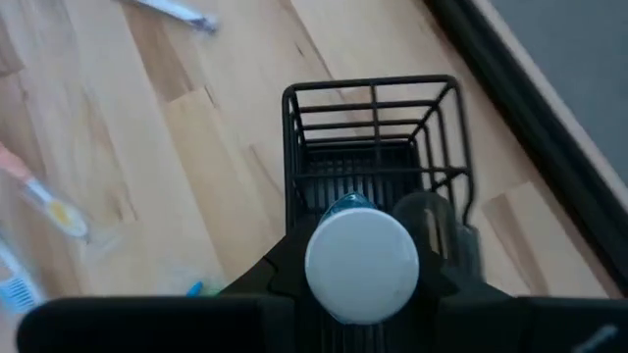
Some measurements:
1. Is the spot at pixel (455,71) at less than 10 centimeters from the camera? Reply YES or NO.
NO
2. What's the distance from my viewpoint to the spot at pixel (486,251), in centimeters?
It's 21.1 centimeters away.
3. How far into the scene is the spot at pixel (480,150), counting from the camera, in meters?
That's 0.227 meters.
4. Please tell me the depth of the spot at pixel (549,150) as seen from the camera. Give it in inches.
About 8.1 inches from the camera.
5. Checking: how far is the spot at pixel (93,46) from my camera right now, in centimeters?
26.4 centimeters or so.
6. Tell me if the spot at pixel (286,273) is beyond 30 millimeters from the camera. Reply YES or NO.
YES
